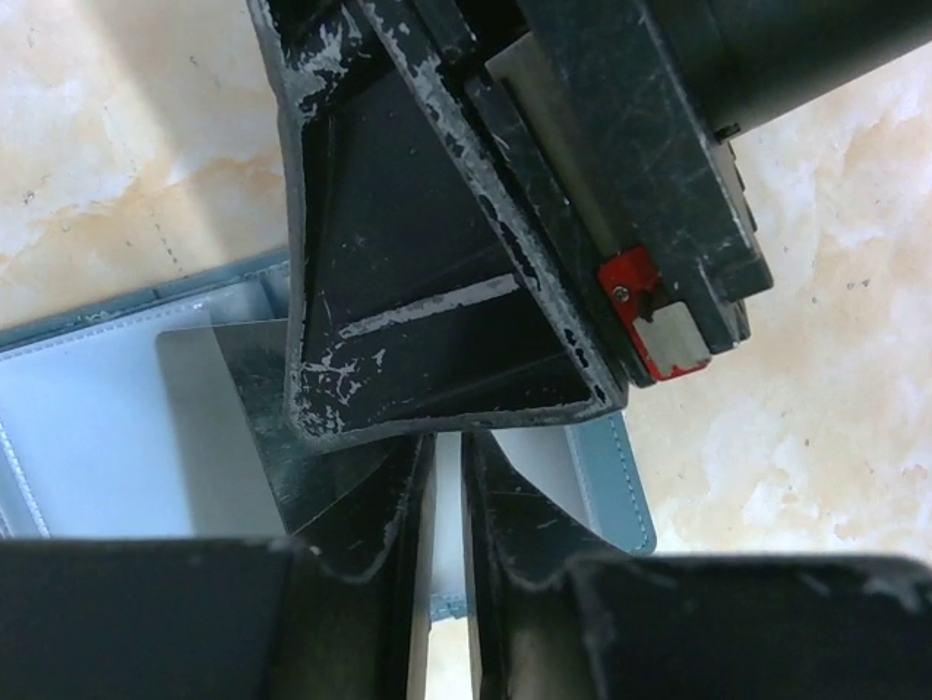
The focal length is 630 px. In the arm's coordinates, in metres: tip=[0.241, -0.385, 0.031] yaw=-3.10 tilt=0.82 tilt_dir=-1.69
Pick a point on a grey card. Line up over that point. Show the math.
Grey card: at (214, 428)
Spot straight below the gripper: (435, 420)
Offset right in the image ≈ -0.054 m
Offset up in the image ≈ 0.002 m
Image right, in the arm's axes = (cos(yaw), sin(yaw)) = (cos(-3.10), sin(-3.10)) = (-0.999, -0.042)
Image up, in the arm's axes = (-sin(yaw), cos(yaw)) = (0.042, -0.999)
Move = offset right · image right + offset up · image up = -0.054 · (-0.999, -0.042) + 0.002 · (0.042, -0.999) = (0.054, 0.000) m
New position = tip + move = (0.241, -0.385) + (0.054, 0.000) = (0.295, -0.385) m
Distance to move = √(0.054² + 0.000²) = 0.054 m
Lined up to begin with (within 0.02 m)? 0.054 ≥ 0.02, so no
